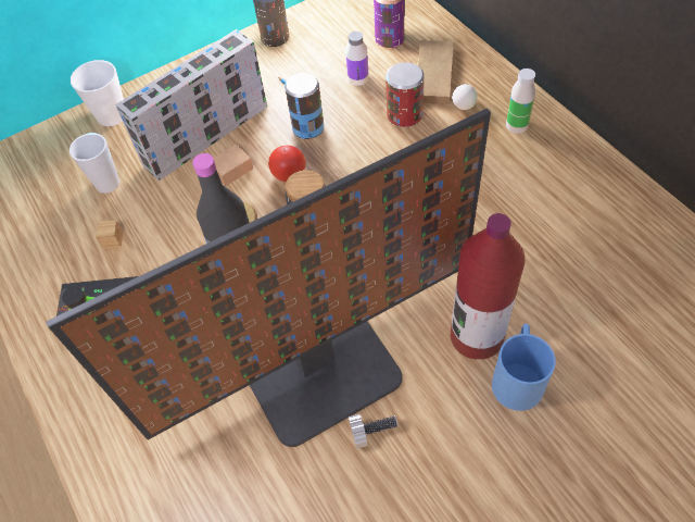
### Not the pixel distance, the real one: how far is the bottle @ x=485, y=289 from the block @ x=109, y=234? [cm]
70.1

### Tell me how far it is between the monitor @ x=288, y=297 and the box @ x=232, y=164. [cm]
53.0

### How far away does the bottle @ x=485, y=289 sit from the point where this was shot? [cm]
95.6

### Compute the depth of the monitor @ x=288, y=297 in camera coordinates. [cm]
90.1

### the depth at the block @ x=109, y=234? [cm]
127.2

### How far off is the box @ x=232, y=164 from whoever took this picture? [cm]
135.5

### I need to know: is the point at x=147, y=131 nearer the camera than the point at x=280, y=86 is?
Yes

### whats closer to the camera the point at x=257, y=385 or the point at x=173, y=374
point at x=173, y=374

